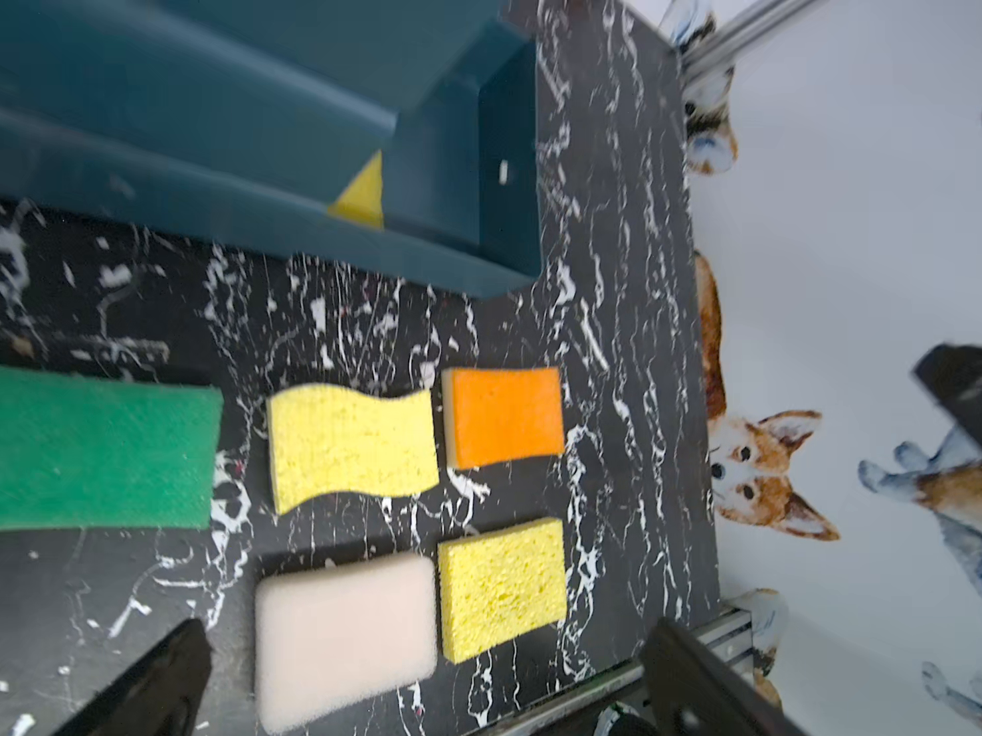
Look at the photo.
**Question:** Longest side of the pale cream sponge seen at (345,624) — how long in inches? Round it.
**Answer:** 4 inches or so.

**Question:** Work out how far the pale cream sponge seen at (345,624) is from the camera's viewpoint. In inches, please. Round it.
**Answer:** Around 10 inches.

